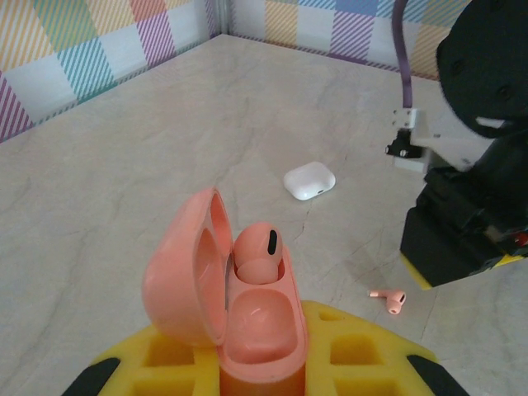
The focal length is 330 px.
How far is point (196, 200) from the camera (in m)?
0.088
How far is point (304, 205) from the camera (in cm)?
38.2
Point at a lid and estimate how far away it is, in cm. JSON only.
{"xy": [184, 280], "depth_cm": 5.9}
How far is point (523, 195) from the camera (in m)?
0.192
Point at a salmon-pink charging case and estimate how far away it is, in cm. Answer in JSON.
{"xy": [259, 334], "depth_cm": 7.2}
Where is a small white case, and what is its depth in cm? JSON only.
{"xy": [307, 181], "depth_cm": 38.2}
